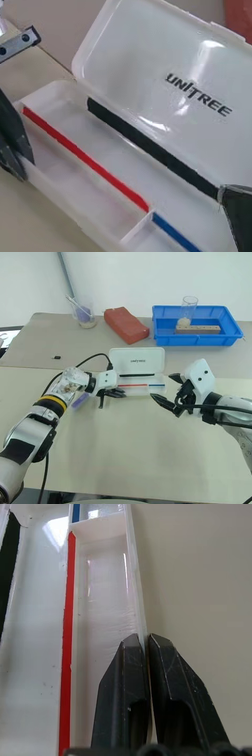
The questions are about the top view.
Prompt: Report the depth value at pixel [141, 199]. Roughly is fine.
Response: approx. 26 cm

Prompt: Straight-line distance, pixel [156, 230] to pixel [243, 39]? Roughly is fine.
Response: approx. 16 cm

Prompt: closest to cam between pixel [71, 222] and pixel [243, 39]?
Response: pixel [71, 222]

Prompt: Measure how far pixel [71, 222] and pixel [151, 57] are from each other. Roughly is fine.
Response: approx. 15 cm

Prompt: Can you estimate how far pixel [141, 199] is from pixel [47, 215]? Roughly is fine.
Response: approx. 7 cm

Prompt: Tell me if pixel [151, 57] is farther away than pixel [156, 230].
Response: yep

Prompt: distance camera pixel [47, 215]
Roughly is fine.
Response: approx. 24 cm

